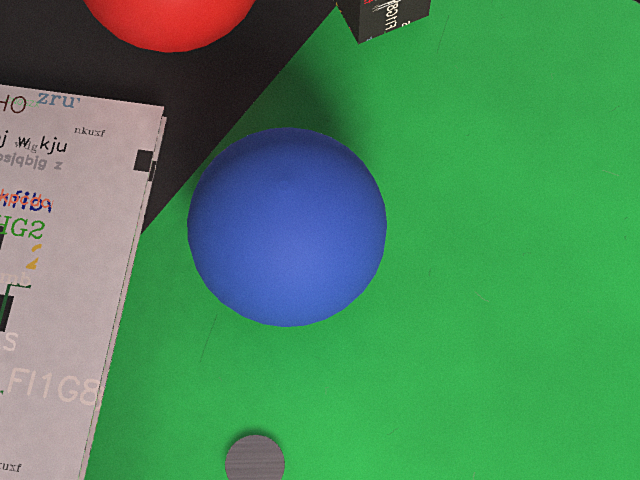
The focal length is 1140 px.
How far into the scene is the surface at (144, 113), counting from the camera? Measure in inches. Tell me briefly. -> Depth: 16.8 inches.
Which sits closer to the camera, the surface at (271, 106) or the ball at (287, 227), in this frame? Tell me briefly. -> The ball at (287, 227), it seems.
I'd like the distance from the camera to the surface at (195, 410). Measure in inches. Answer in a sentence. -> The surface at (195, 410) sits about 15.5 inches away.
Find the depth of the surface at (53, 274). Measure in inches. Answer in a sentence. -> That's 15.8 inches.
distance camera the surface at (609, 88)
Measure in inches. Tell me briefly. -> 17.3 inches from the camera.
